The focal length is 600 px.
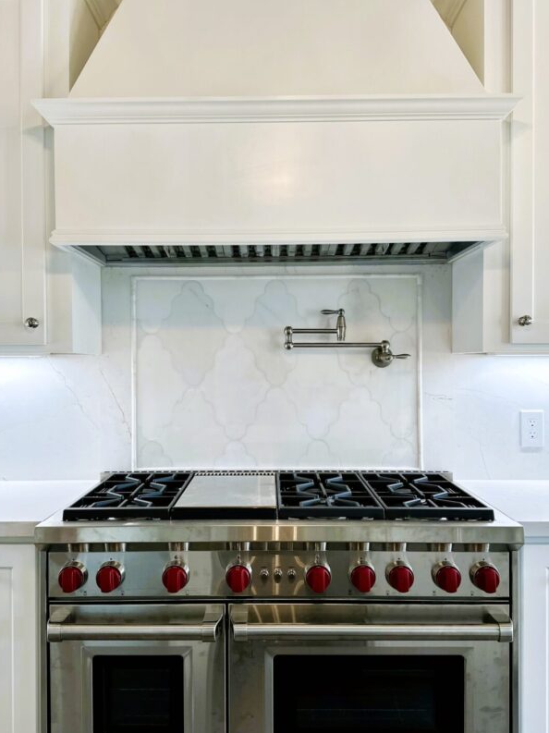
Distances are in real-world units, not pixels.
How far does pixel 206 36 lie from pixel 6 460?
1.53m

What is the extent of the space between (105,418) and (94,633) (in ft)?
2.64

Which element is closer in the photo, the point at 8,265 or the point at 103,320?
the point at 8,265

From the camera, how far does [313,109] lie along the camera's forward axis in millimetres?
1605

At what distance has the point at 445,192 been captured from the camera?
5.38 ft

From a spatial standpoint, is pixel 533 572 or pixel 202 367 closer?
pixel 533 572

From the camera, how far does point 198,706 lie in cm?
150

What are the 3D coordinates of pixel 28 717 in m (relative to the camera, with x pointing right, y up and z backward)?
(-0.63, -0.89, -1.52)

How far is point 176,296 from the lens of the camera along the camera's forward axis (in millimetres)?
2115

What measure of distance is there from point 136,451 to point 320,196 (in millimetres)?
1091

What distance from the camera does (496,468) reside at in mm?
2138

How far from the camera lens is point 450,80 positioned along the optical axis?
1673mm

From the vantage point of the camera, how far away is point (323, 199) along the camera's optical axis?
164 centimetres

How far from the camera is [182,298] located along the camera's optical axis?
212cm

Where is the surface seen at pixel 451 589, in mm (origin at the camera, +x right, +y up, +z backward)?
(433, -545, -1488)

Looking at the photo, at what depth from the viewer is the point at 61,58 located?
5.57ft

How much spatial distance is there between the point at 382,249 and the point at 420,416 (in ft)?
1.98

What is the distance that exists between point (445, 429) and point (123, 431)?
1135mm

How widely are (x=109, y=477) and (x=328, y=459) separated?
0.76 m

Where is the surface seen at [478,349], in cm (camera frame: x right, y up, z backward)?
(61, 5, -182)

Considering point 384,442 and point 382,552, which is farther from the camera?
point 384,442
